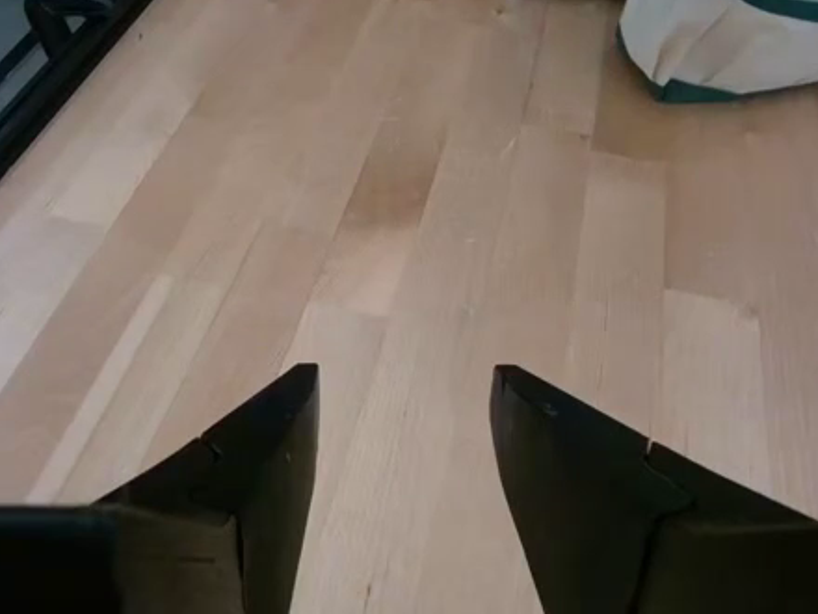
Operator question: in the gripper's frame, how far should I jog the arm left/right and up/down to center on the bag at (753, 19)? The gripper should go 232mm to the right and 83mm up.
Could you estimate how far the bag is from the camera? Approximately 356mm.
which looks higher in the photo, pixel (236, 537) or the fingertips In the photo, the fingertips appear higher than pixel (236, 537).
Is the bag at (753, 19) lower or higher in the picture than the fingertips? In the picture, the bag at (753, 19) appears higher than the fingertips.
